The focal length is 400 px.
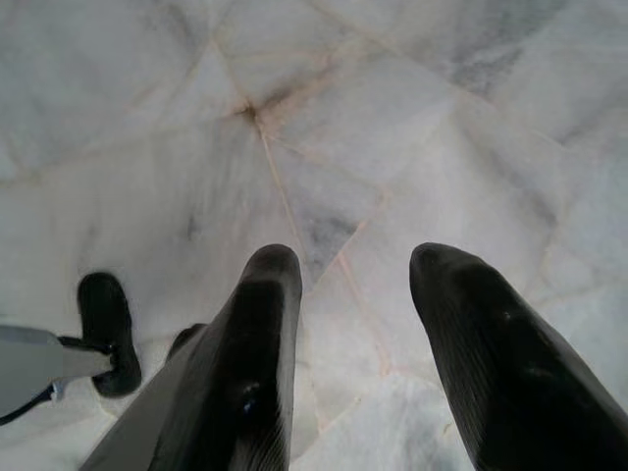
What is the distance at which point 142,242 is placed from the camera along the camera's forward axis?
65.3 cm

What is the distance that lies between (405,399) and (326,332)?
173 mm

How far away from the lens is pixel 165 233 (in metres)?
0.656

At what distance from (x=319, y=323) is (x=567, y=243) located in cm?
44.7

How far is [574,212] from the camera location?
68.1 cm

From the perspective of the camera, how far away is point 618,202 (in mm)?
684

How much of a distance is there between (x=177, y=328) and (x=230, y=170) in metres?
0.274

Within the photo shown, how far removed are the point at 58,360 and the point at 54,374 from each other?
0.045 feet

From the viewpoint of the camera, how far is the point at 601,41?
71.3 cm

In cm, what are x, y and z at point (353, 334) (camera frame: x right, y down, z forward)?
(6.5, 16.9, 65.4)

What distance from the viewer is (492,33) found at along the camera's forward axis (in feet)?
2.282

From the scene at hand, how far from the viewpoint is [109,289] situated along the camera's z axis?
63.8cm

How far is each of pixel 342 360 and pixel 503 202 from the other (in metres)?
0.383

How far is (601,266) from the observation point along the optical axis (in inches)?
26.62

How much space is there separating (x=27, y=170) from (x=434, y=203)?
0.685m

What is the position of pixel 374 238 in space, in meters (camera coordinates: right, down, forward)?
(0.100, 0.013, 0.663)

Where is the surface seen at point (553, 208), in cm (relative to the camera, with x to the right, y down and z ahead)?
(41.3, -3.9, 68.1)

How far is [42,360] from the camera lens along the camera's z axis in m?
0.398
